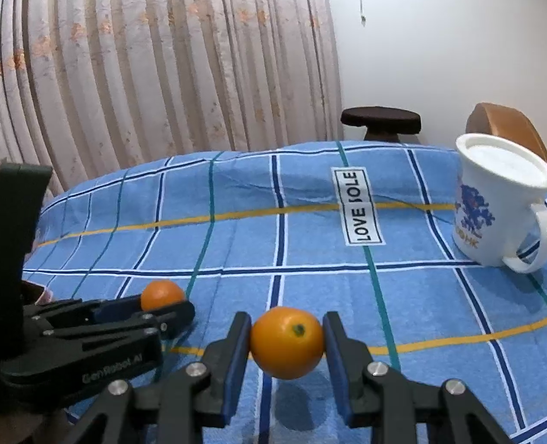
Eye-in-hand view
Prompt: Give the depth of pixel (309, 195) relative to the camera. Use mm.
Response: Roughly 269 mm from the viewpoint.

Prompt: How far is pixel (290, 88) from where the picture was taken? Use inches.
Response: 71.5 in, roughly.

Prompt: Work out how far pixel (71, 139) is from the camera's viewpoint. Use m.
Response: 0.799 m or so.

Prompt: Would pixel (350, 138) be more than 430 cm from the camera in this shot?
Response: no

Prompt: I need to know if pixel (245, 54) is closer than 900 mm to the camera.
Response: no

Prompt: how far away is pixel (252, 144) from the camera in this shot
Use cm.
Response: Close to 160.9 cm.

